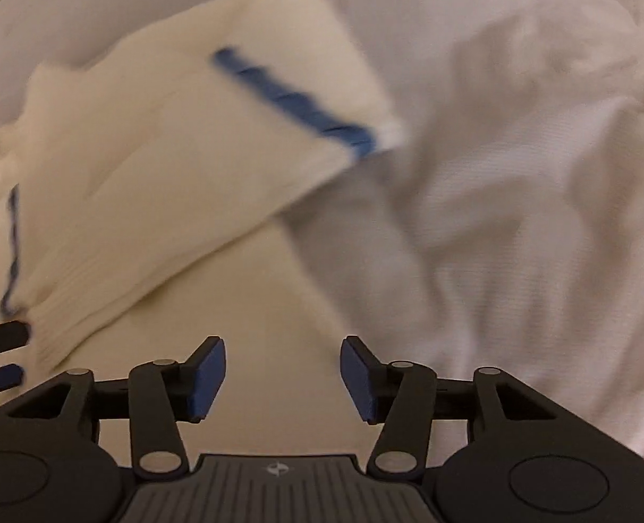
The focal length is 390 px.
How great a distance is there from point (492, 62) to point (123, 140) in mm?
259

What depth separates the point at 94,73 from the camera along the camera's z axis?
290 millimetres

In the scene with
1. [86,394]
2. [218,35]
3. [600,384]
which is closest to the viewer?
[86,394]

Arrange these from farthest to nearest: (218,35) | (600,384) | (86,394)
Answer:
(218,35) → (600,384) → (86,394)

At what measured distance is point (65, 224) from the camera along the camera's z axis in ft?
0.80

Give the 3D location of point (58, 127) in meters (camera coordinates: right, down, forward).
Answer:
(-0.225, -0.117, 0.270)

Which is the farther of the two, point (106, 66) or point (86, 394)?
point (106, 66)

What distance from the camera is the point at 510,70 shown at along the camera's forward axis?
0.21 m

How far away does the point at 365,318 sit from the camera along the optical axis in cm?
19.1

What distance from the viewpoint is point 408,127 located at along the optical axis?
0.22 m

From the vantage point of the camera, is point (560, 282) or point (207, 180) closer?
point (560, 282)

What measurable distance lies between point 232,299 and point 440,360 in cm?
11.2

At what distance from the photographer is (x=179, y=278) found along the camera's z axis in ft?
0.73

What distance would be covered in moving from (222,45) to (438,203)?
183 millimetres

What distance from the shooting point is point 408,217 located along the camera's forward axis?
215 millimetres

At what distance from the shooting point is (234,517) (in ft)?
0.14

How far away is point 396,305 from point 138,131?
205 millimetres

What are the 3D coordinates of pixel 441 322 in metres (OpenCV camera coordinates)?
(0.060, 0.030, 0.189)

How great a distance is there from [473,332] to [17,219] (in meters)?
0.36

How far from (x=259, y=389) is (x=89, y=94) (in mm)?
284

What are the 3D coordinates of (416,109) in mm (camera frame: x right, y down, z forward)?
(60, -92, 224)

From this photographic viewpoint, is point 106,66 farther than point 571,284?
Yes

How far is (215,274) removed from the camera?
0.706ft
